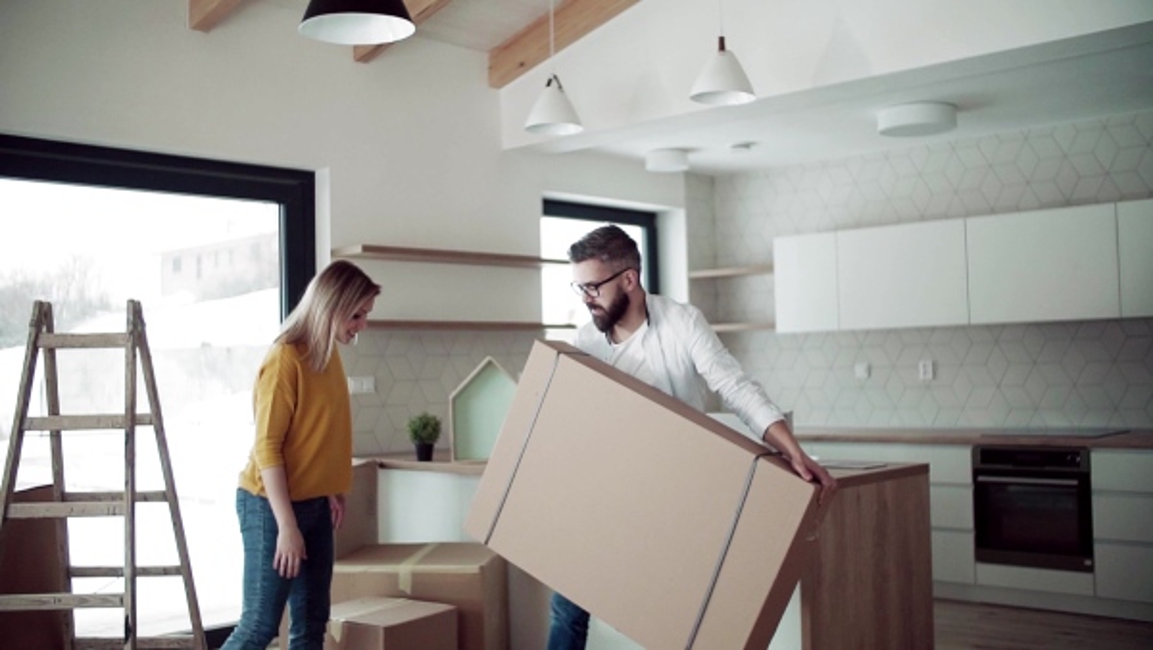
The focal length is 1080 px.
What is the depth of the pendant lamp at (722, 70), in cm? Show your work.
Edges: (722, 35), (722, 105)
True size ≈ 25.6 cm
Size in the image = 105 - 35 = 70 px
Distance from the camera = focal length * true size / size in the image = 1080 * 25.6 / 70 = 395.0 cm
